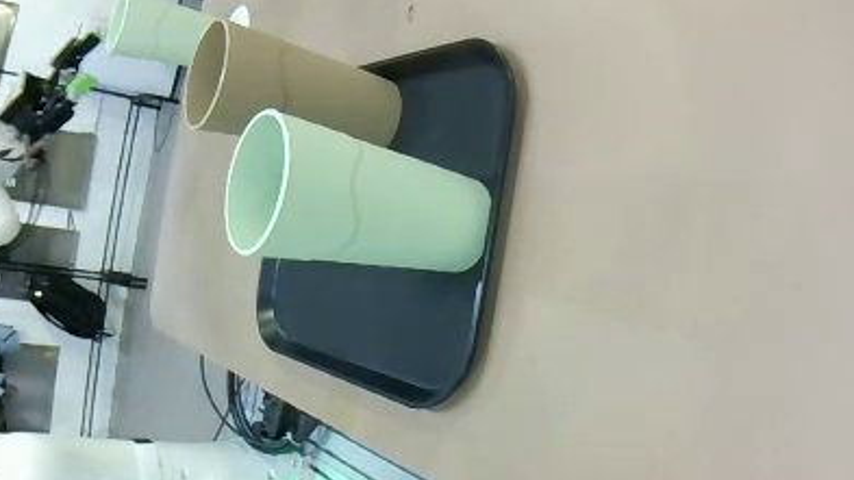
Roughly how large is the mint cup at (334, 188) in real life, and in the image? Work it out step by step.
Physical size ≈ 17.1 cm
Edges: (228, 180), (490, 201)
Apparent size = √((490 − 228)² + (201 − 180)²) = 263 px
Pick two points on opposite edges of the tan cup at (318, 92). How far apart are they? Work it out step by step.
Physical size ≈ 16.9 cm
Edges: (191, 71), (401, 106)
Apparent size = √((401 − 191)² + (106 − 71)²) = 213 px
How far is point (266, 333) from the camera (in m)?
0.761
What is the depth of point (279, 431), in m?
1.003
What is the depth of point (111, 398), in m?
4.314
